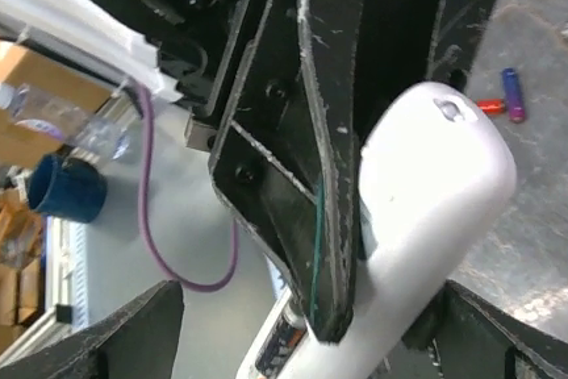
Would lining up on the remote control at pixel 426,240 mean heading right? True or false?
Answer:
true
